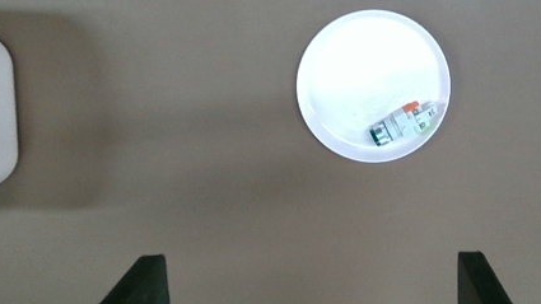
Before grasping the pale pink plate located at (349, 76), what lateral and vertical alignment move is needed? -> right 2.0 cm, up 1.6 cm
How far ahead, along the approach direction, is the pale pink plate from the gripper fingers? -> 44.8 cm
